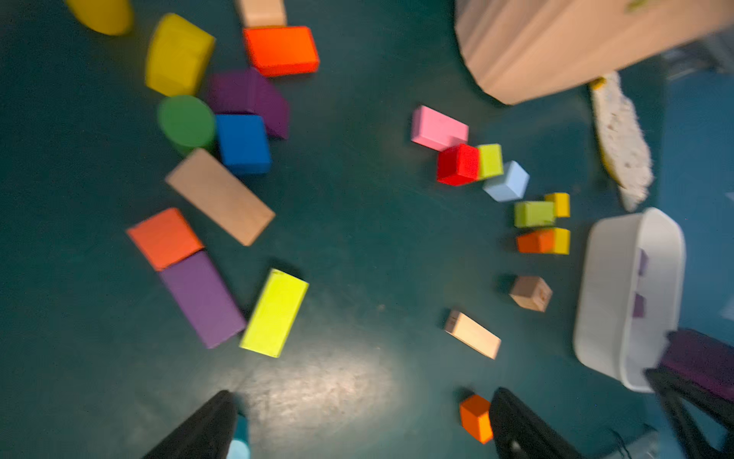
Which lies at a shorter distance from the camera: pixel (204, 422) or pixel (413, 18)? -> Pixel (204, 422).
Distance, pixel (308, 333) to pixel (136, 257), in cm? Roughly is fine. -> 14 centimeters.
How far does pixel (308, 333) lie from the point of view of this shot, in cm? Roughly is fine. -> 23 centimeters.
